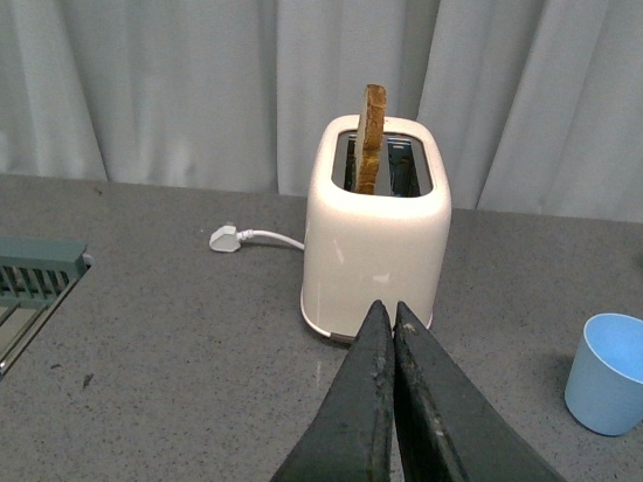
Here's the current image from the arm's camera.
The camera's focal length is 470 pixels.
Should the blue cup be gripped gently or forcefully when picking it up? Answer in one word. Gently
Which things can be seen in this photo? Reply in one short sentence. There is a cream toaster with a slice of bread, a white plug and cord, a light blue cup, a green slatted rack and a pale curtain behind a grey surface.
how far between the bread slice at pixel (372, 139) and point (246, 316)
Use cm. 24cm.
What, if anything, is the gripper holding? The gripper isn't holding anything.
